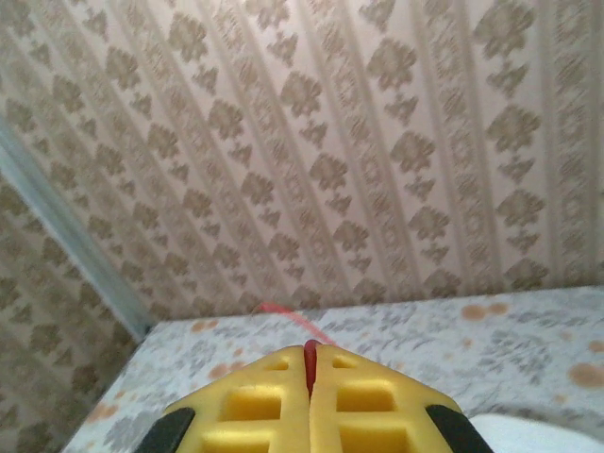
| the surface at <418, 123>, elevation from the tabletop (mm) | 334 |
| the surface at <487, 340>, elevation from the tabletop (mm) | 0 |
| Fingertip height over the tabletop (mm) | 446 |
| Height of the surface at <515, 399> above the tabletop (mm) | 0 |
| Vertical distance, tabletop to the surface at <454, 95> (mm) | 361 |
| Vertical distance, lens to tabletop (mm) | 518 |
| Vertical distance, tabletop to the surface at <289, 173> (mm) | 306 |
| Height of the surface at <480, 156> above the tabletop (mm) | 260 |
